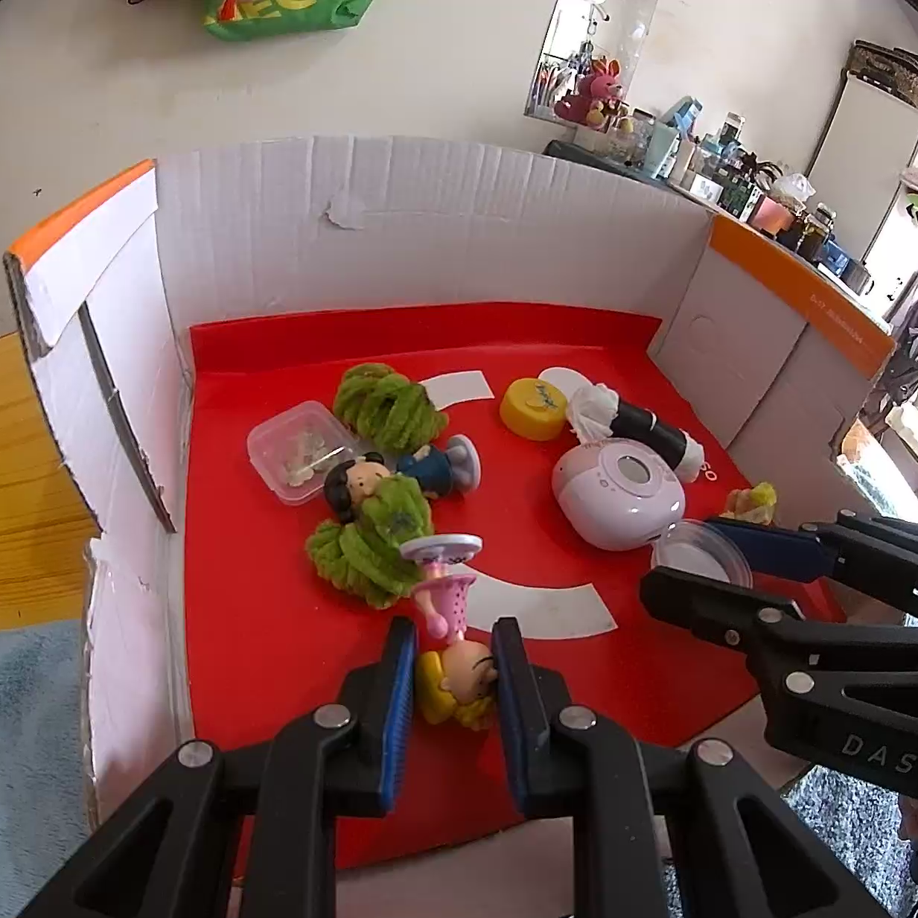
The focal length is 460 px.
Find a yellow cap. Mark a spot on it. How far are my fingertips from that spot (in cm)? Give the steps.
Where the fingertips would meet: pixel (452, 635), depth ≈ 13.1 cm
Yellow cap: pixel (533, 410), depth ≈ 18.7 cm
Ahead = object depth − fingertip depth = 18.7 − 13.1 = 5.6 cm
Right of the fingertips ≈ 3.4 cm
Down from the fingertips ≈ -7.9 cm
Distance = √(ahead² + right² + down²) = √(5.6² + 3.4² + (-7.9)²) = 10.3 cm
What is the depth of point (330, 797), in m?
0.065
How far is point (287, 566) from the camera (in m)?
0.137
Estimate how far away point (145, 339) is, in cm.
11.8
